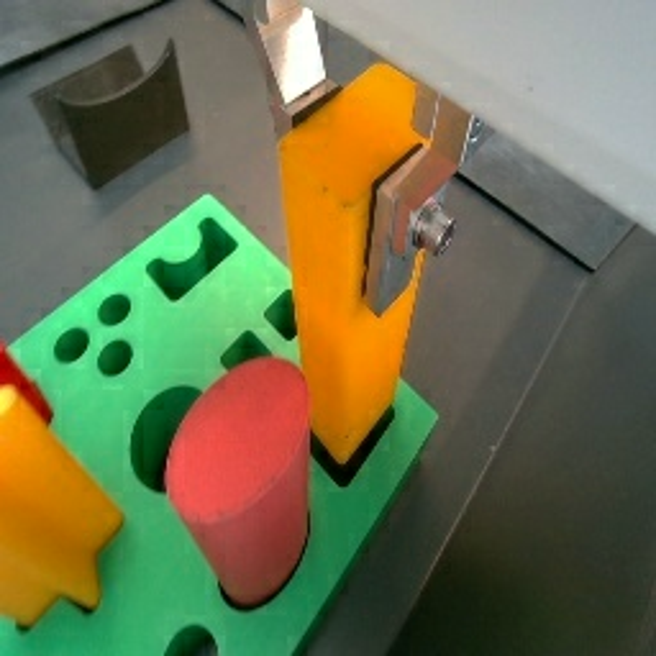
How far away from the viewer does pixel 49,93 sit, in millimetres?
425 millimetres

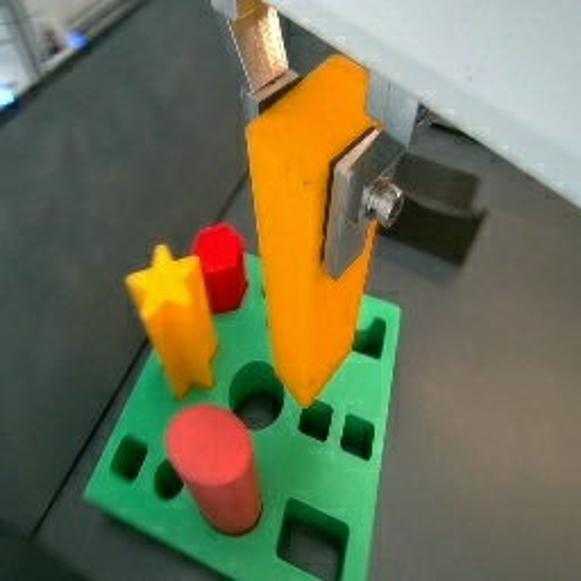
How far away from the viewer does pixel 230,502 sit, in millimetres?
221 millimetres

